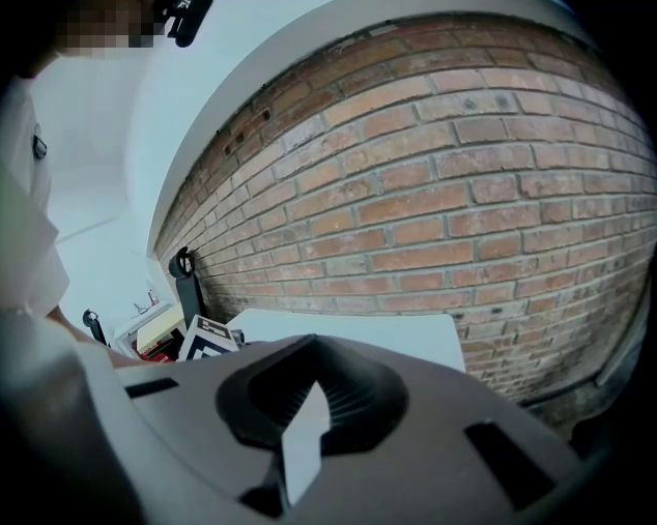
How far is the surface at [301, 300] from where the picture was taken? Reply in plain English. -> It's 51.3 centimetres away.
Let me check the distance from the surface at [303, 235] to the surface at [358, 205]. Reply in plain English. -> Estimated: 16.6 centimetres.
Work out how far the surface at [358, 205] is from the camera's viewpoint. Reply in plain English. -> About 32.8 centimetres from the camera.
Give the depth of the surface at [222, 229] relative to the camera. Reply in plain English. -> Around 55.2 centimetres.
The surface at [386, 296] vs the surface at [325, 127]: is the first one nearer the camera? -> No
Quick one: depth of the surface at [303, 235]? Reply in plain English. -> I'd estimate 41.4 centimetres.
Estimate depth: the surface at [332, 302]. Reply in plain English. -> I'd estimate 46.1 centimetres.
